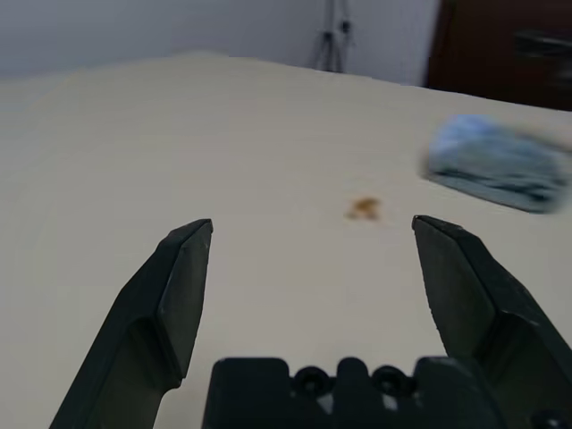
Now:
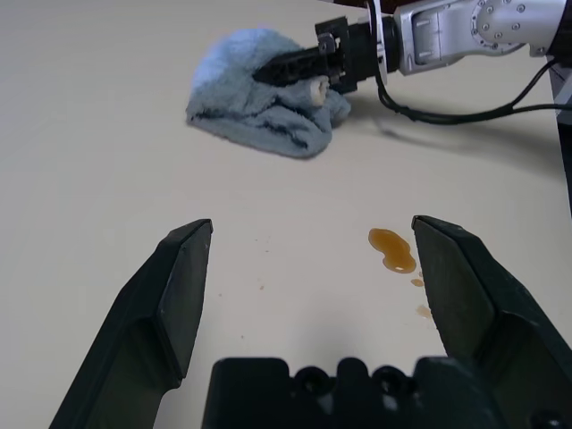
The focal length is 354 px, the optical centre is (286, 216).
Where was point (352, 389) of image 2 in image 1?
on the gripper
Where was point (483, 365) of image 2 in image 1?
on the gripper
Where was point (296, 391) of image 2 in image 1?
on the gripper
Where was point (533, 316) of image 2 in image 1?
on the gripper
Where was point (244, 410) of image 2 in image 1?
on the gripper
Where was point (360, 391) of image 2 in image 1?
on the gripper
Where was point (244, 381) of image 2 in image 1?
on the gripper
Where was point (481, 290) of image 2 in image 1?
on the gripper
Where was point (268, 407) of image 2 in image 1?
on the gripper
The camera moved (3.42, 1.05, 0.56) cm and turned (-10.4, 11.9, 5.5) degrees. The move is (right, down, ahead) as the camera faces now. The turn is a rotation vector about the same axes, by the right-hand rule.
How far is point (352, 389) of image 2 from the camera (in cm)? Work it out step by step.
Match in image 1: it moves with the camera, so can't triangulate
Depth ~ 6.3 cm
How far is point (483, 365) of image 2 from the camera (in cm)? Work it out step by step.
Match in image 1: it moves with the camera, so can't triangulate
Depth ~ 8.2 cm
